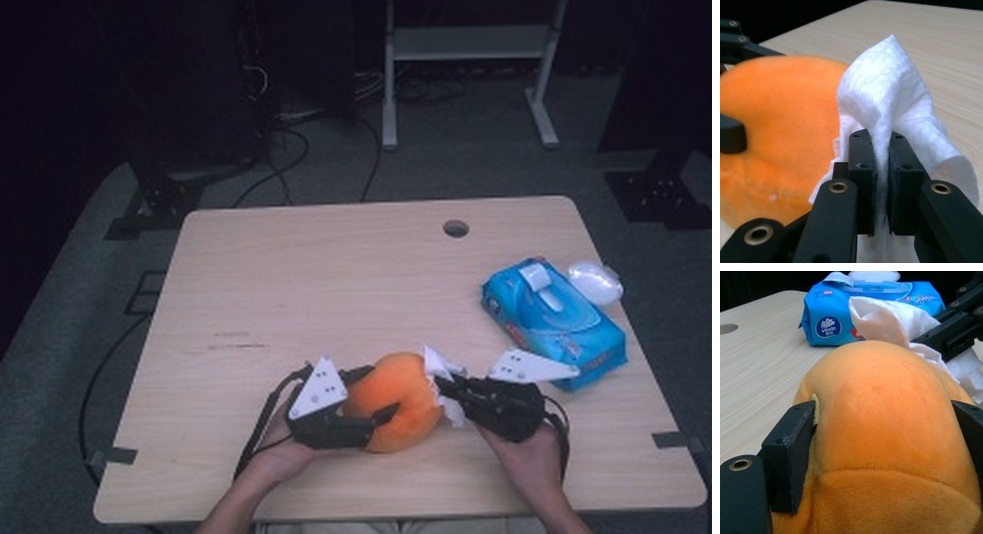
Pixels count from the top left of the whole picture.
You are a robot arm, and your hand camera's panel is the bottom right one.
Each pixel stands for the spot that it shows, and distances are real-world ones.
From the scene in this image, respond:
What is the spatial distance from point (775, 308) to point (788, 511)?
0.507m

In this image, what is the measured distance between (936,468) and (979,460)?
16 mm

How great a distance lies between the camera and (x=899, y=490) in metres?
0.070

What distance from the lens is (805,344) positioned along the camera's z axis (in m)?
0.362

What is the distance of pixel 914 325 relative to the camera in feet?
0.459

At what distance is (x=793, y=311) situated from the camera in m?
0.486

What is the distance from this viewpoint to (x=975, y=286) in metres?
0.168

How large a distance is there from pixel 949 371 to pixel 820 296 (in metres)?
0.236

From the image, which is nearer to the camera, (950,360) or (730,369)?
(950,360)

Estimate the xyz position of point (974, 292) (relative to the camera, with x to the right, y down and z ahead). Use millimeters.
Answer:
(85, -76, 159)

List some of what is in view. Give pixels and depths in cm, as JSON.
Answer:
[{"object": "orange plush toy", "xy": [892, 435], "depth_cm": 7.6}]

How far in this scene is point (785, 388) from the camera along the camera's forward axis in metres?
0.277

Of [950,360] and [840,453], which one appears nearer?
[840,453]

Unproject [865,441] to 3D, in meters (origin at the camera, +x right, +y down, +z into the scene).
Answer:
(0.004, 0.012, 0.076)

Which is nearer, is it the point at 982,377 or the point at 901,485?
the point at 901,485

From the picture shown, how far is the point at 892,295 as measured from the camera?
0.319 metres

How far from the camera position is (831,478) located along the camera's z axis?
75 millimetres
